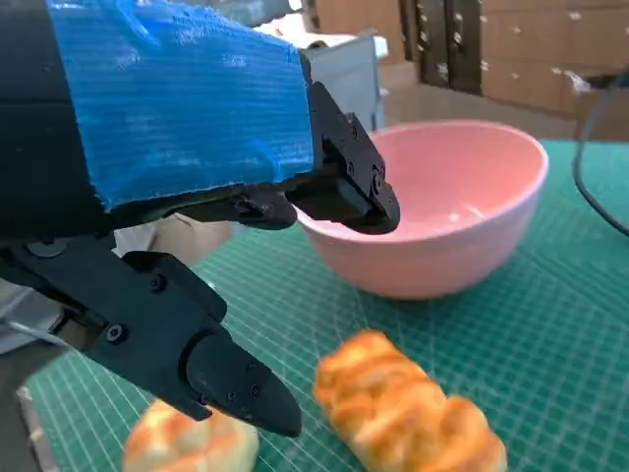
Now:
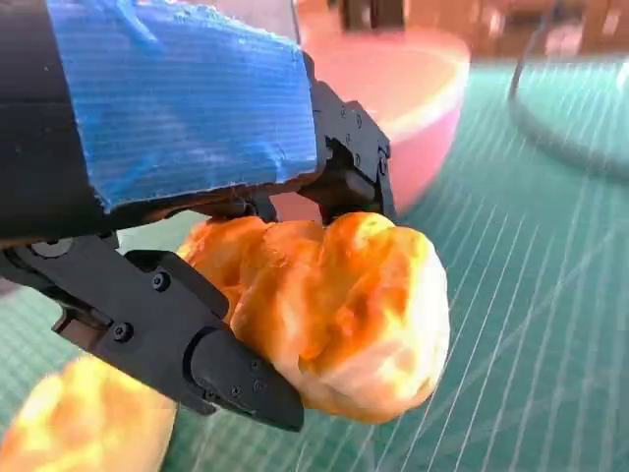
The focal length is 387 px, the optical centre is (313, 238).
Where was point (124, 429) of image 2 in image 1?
[223, 447]
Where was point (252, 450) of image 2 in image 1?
out of view
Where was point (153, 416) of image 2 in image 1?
[245, 441]
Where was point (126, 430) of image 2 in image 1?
[224, 448]
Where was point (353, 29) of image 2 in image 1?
[430, 84]
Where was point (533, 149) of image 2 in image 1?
[610, 234]
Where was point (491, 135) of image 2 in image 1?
[566, 218]
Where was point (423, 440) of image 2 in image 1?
out of view
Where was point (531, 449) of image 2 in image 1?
out of view
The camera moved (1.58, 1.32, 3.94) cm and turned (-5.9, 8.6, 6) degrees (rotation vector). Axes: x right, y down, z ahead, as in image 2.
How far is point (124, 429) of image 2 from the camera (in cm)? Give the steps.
Same point in image 1: (223, 447)
Lens distortion: small
With the camera's turn undone = (223, 447) rotated by (5.9, -8.6, -6) degrees = (186, 417)
Disparity in x = 186 - 124 = 62 px
Pixels from centre = 186 - 313 = -127 px
Depth = (focal length * move right - pixels from centre * move ahead) / disparity = (387 * 1.58 - (-127) * 3.94) / 62 = (611.46 - (-500.38)) / 62 = 1111.84 / 62 = 17.9 cm
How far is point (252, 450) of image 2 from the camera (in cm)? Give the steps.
Same point in image 1: out of view, so can't triangulate
Estimated depth: about 18.1 cm
